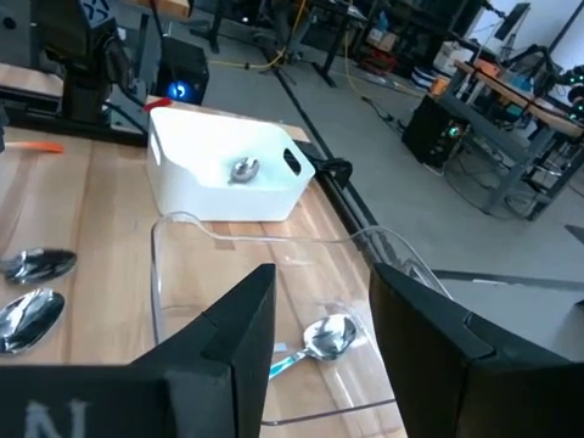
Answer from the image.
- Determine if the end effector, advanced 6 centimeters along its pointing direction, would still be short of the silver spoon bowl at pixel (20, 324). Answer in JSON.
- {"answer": true}
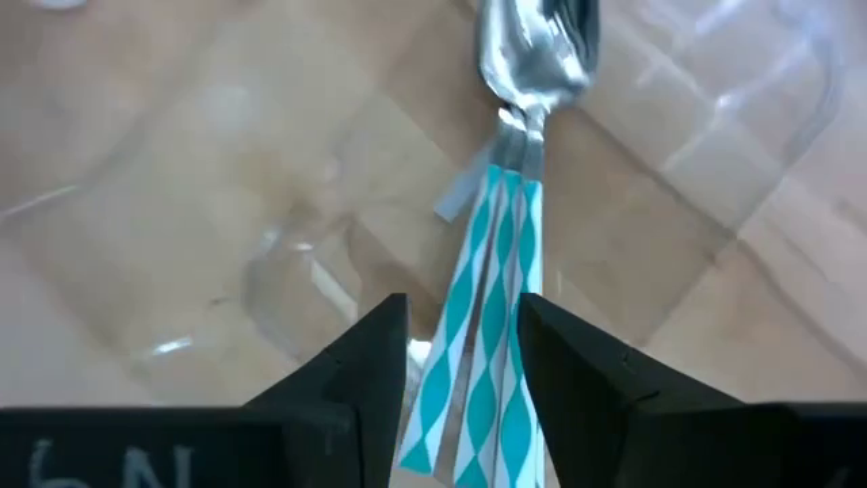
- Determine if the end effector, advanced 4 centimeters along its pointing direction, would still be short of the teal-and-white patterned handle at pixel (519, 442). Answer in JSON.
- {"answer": false}
